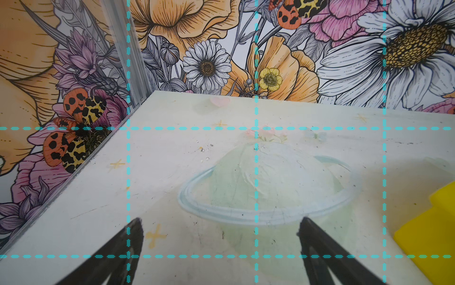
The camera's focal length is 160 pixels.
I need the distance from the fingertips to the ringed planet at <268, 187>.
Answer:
The fingertips are 0.158 meters from the ringed planet at <268, 187>.
